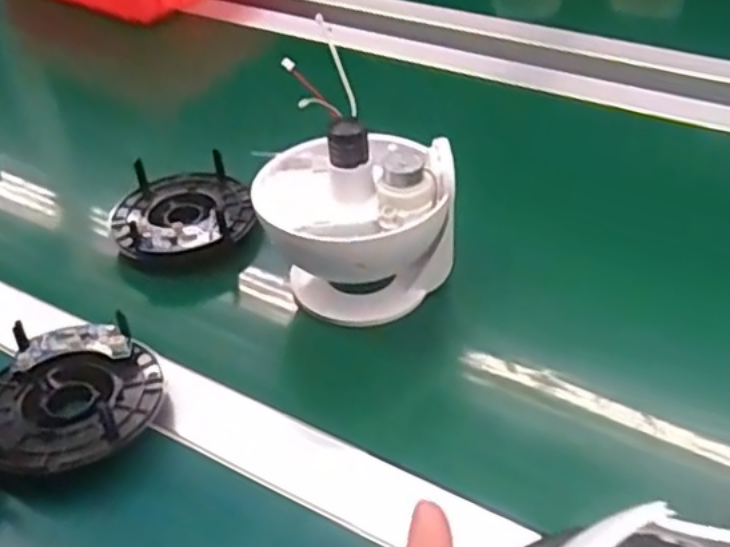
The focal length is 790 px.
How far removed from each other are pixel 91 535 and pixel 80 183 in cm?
99.9

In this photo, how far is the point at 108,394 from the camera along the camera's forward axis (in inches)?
17.07

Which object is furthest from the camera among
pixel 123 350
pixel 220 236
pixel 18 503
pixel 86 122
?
pixel 86 122

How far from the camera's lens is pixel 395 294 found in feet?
1.689

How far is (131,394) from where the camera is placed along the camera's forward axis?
0.435m

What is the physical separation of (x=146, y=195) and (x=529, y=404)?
31.3cm

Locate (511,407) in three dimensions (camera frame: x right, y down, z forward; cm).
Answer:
(8.6, 7.8, 45.9)

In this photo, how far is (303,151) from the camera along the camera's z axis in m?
0.514

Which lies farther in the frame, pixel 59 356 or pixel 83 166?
pixel 83 166

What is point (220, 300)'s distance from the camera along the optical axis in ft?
1.872

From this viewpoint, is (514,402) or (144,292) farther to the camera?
(144,292)

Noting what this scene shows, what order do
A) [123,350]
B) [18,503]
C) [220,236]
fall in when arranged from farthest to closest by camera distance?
[220,236]
[123,350]
[18,503]

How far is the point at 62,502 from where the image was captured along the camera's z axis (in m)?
0.400

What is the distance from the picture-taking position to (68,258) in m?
0.587

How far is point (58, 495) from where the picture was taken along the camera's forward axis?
40.1cm

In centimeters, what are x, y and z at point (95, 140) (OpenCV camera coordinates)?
(-41.9, -20.7, 123.4)

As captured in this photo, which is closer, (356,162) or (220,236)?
(356,162)

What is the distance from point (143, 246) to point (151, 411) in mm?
139

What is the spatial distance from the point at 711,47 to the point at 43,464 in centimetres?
118.7

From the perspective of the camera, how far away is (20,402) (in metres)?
0.433

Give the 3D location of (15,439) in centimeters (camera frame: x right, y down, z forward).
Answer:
(-18.2, 8.7, 41.5)

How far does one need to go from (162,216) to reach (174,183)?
4.1 centimetres

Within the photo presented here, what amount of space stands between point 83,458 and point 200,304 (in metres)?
0.184
